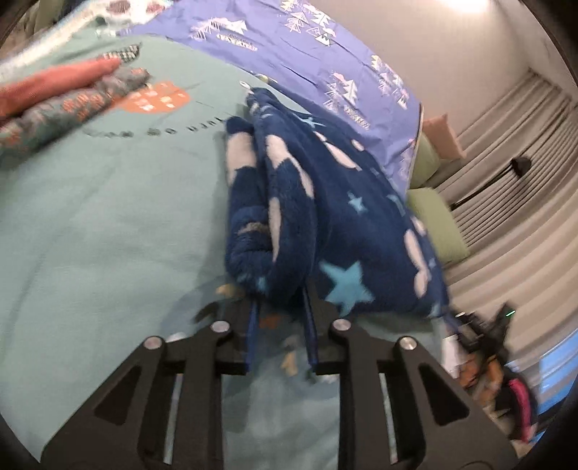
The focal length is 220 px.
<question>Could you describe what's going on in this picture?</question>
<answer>A dark gripper reaches toward a folded navy cloth with star shapes on a greenish-blue bedspread, with patterned fabric, cushions and a blurry, tilted room in the background.</answer>
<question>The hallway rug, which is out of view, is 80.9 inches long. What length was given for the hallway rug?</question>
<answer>80.9 inches</answer>
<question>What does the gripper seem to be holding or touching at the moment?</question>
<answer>A dark blue patterned cloth</answer>
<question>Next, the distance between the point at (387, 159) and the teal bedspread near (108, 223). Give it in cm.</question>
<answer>112.8 cm</answer>
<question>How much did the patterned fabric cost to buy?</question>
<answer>Can't tell from the photo</answer>
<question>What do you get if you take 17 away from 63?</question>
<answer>46</answer>
